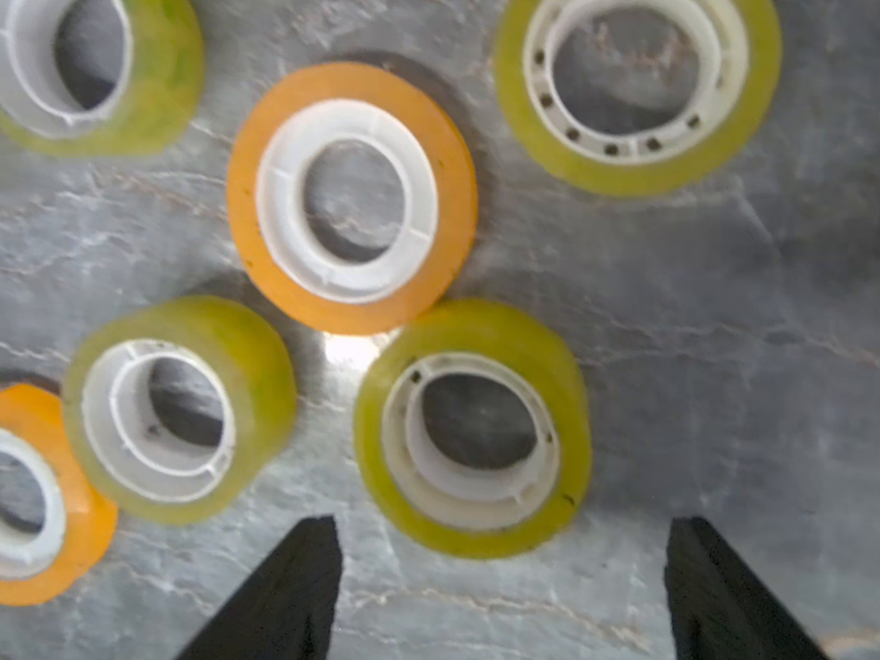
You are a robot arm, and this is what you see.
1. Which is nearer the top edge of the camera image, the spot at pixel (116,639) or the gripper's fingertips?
the gripper's fingertips
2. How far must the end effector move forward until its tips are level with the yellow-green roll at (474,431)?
about 0.031 m
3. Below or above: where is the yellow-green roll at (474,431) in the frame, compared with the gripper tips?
above
